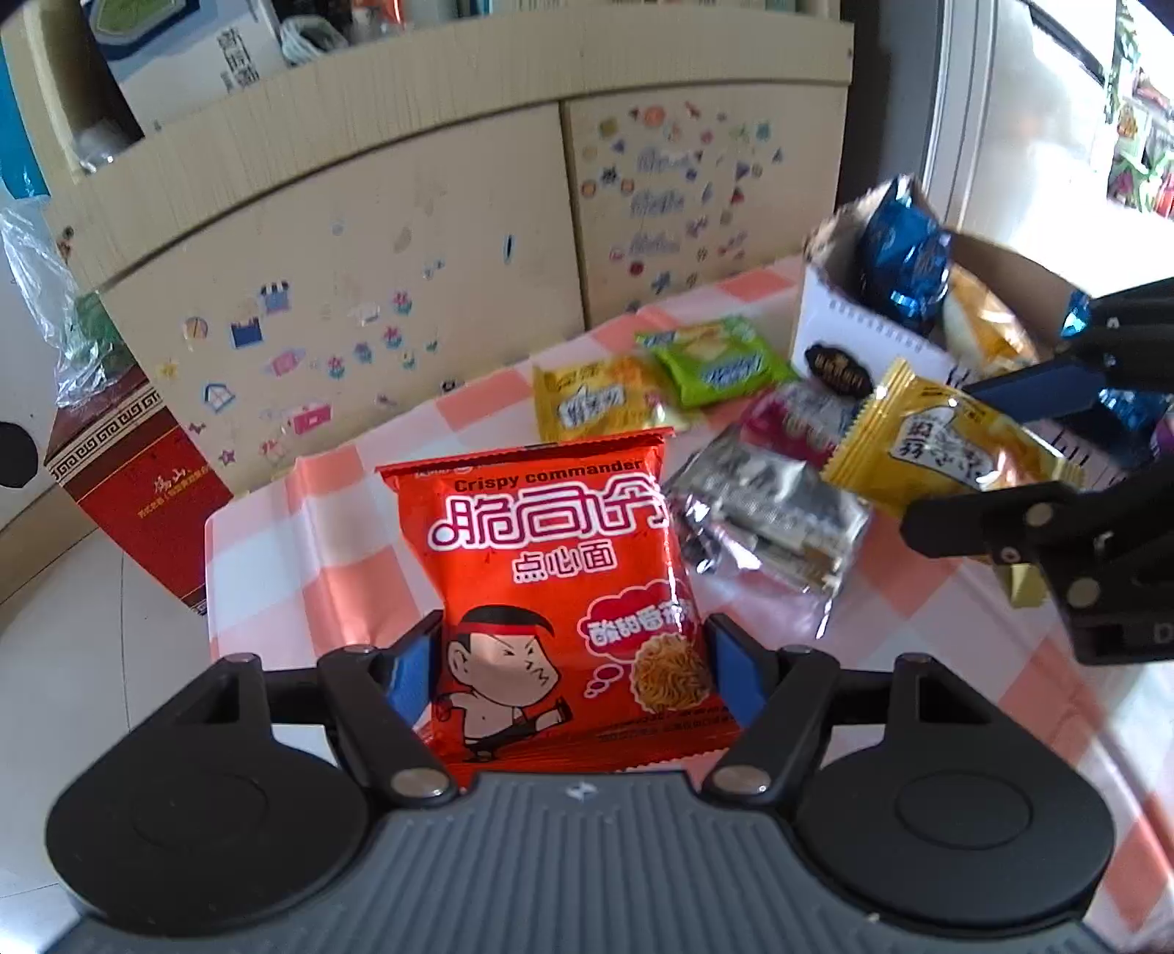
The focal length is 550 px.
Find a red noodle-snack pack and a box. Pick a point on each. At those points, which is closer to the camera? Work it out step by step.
Red noodle-snack pack: at (558, 580), depth ~ 13.4 cm
Box: at (859, 346), depth ~ 23.5 cm
Depths: 13.4 < 23.5
Closer: red noodle-snack pack
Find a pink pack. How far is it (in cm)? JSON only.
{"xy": [800, 419], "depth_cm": 22.3}
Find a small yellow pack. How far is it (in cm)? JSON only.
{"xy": [595, 397], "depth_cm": 28.4}
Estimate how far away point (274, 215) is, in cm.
21.1
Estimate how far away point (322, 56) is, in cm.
17.1
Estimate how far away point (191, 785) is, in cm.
4.9
